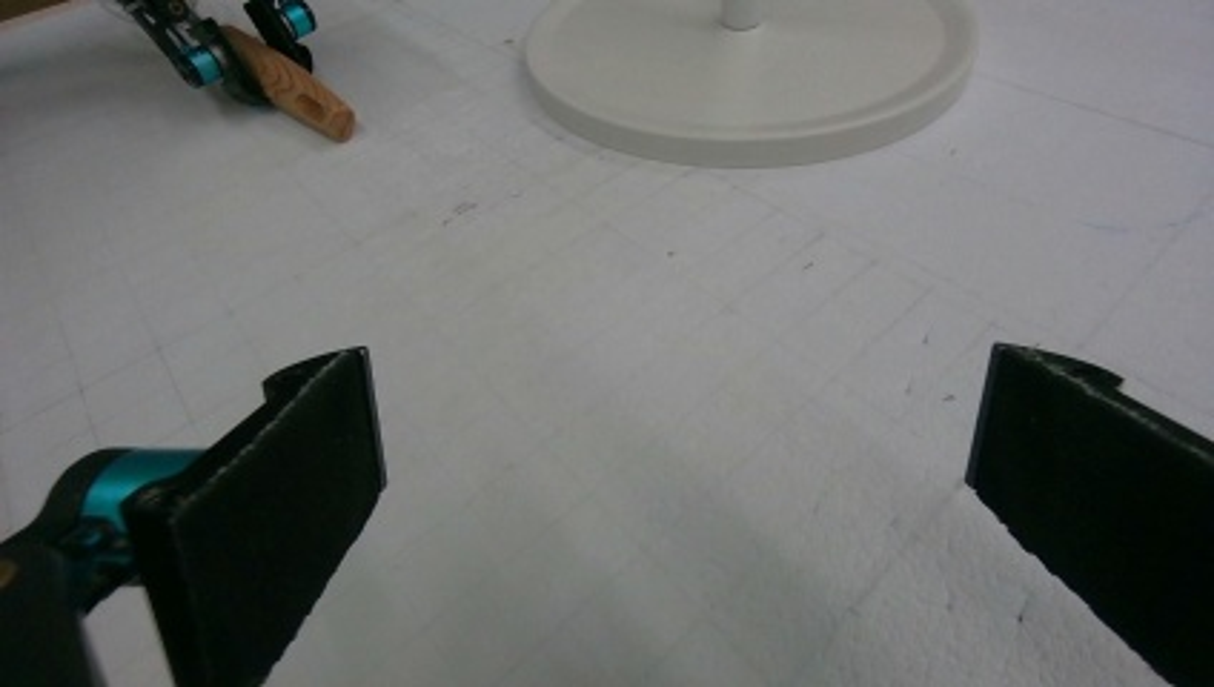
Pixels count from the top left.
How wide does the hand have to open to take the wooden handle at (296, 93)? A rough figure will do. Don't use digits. Two centimetres
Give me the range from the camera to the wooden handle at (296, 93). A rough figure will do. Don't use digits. Twenty-eight centimetres
